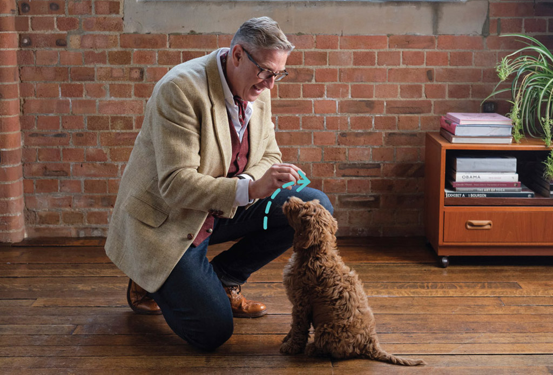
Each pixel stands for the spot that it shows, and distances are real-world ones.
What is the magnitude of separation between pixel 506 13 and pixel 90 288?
2.47 m

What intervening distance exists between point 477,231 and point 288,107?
116 centimetres

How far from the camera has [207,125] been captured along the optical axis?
2.01m

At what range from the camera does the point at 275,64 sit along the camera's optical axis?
1952mm

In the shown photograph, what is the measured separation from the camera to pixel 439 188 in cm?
291

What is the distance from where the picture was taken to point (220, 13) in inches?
123

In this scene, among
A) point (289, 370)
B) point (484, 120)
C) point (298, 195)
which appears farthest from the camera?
point (484, 120)

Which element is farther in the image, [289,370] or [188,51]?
[188,51]

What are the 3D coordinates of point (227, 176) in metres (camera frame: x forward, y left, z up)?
(2.20, 0.18, 0.04)

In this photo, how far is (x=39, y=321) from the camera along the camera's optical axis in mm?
2307

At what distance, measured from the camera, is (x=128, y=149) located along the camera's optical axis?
3256mm

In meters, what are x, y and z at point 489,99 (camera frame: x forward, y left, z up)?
(3.23, -1.14, 0.47)

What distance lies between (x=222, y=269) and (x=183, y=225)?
39cm

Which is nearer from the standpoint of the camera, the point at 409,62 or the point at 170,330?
the point at 170,330

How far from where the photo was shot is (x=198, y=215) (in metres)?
2.06

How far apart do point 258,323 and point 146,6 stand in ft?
5.77

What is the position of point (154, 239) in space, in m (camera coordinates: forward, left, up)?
(2.04, 0.41, -0.18)

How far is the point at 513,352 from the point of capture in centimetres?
206

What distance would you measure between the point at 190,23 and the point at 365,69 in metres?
0.94

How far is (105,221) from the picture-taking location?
3.35 m

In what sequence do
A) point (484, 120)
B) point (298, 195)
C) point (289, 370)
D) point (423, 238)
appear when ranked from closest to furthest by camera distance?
point (289, 370), point (298, 195), point (484, 120), point (423, 238)

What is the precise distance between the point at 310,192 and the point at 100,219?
4.96 feet
